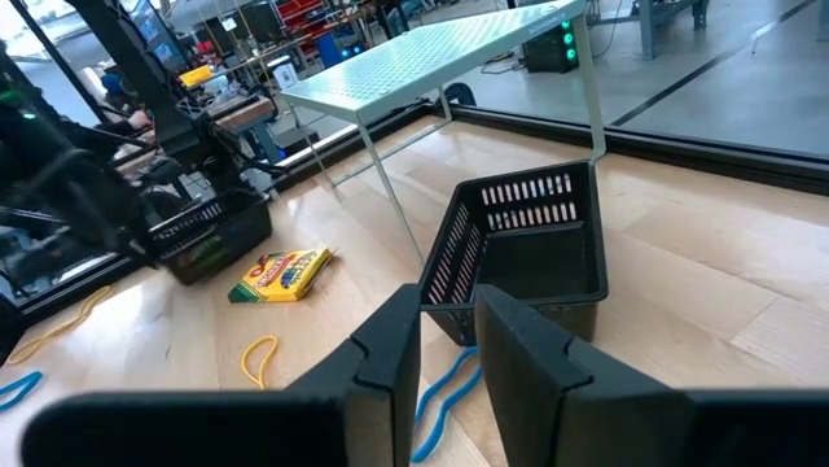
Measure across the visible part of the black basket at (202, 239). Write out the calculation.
Actual span ≈ 14.3 cm
Edge pixels: (161, 261), (267, 208)
Span in the image = √((267 - 161)² + (261 - 208)²) = 119 px
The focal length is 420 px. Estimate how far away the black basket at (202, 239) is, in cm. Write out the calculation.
Distance from the camera = focal length · actual span / span in the image = 420 · 14.3 / 119 = 50.5 cm
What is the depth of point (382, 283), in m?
0.386
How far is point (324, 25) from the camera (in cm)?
349.7
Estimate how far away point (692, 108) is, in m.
2.191
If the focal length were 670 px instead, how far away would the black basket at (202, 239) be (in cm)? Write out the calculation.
Distance from the camera = focal length · actual span / span in the image = 670 · 14.3 / 119 = 80.5 cm
